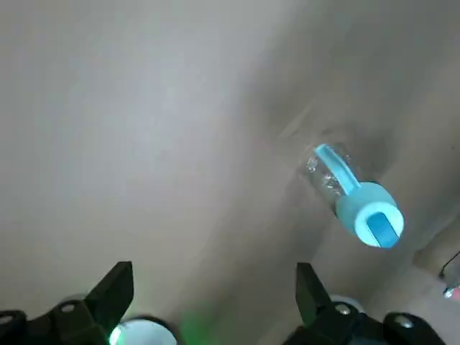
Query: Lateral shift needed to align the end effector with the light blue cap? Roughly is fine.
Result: 16 cm right.
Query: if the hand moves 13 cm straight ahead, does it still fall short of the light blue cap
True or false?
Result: True.
